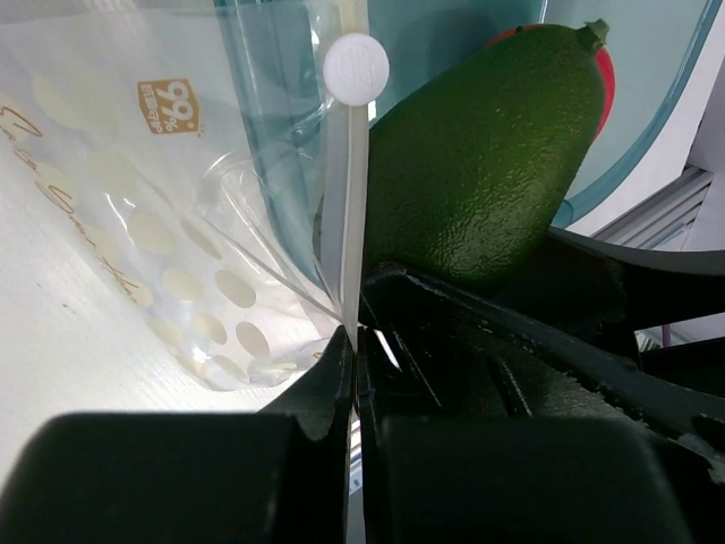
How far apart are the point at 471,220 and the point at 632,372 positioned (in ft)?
0.177

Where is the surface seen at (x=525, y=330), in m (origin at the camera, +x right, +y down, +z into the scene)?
(0.039, 0.013, 0.106)

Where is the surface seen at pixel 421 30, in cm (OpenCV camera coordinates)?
(3.1, -13.3, 23.7)

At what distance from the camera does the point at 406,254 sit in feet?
0.413

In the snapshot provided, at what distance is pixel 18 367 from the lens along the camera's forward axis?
0.732ft

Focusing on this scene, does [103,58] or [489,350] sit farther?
[103,58]

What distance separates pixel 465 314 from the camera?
0.109 m

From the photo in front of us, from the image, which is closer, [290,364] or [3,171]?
[3,171]

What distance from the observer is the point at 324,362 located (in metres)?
0.105

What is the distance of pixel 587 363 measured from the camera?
0.102 meters

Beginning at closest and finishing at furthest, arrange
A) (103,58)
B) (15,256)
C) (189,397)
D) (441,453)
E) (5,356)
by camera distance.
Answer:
(441,453)
(103,58)
(15,256)
(5,356)
(189,397)

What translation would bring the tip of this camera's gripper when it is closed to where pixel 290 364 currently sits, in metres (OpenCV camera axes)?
(-0.051, 0.044, 0.169)

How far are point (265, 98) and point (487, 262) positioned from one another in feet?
0.476

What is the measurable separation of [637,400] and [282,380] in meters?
0.264

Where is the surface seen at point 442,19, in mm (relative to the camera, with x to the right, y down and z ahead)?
(43, -140, 239)

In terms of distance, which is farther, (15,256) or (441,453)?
(15,256)

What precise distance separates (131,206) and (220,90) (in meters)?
0.069

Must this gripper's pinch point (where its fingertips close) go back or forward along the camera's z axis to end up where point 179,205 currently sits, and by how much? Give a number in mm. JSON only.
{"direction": "forward", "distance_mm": 72}

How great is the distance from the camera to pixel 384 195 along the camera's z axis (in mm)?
128

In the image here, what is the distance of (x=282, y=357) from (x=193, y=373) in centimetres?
5.9

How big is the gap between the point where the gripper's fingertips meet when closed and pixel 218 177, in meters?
0.123

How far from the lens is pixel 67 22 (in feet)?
0.529

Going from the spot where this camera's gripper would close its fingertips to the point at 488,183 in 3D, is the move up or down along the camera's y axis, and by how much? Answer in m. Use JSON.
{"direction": "up", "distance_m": 0.044}

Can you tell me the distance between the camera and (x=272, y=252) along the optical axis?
0.257 m

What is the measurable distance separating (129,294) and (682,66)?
1.080 feet

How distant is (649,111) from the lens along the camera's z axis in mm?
261

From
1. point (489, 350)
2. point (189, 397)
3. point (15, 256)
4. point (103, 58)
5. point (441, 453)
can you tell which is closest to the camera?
point (441, 453)
